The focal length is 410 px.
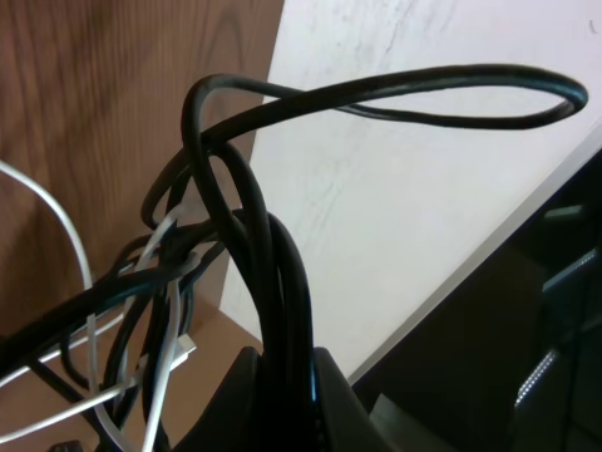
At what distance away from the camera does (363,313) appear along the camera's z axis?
29.39 inches

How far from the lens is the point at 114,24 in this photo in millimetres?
300

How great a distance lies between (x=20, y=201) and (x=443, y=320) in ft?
3.664

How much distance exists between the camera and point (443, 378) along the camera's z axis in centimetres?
107.9

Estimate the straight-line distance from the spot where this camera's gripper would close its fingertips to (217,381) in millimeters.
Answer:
944

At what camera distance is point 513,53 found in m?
0.386

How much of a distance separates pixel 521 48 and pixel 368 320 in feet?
1.662

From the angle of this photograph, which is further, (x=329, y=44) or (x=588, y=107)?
(x=329, y=44)

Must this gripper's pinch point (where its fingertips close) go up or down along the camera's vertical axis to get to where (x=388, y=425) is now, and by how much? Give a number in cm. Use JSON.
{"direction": "down", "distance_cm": 45.6}

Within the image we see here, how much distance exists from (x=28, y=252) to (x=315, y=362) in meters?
0.376

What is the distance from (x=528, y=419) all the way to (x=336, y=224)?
286.7cm

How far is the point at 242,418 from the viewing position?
2.49 inches

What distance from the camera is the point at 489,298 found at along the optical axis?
129.4cm

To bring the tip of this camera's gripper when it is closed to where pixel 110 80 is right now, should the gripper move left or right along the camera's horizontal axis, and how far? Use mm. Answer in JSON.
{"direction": "left", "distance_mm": 153}

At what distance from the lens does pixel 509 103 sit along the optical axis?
422 millimetres

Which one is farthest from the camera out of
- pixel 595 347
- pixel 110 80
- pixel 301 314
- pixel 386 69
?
pixel 595 347

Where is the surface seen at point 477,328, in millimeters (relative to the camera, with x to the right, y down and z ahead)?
(512, 298, 1201)

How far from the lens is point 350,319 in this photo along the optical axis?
779 mm

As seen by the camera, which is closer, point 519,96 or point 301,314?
point 301,314

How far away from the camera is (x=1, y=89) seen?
0.257m

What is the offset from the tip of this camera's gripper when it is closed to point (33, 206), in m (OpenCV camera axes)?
(-0.224, -0.050, 0.241)

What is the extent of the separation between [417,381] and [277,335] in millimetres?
1092

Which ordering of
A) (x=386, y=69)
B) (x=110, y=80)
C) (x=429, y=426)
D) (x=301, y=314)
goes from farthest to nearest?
(x=429, y=426) → (x=386, y=69) → (x=110, y=80) → (x=301, y=314)

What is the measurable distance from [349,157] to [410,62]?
0.152 metres

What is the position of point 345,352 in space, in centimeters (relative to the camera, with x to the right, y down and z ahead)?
(9.3, 26.5, 85.9)

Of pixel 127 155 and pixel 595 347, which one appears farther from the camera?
pixel 595 347

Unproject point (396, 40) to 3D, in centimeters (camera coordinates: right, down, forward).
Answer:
(10.2, -19.7, 43.5)
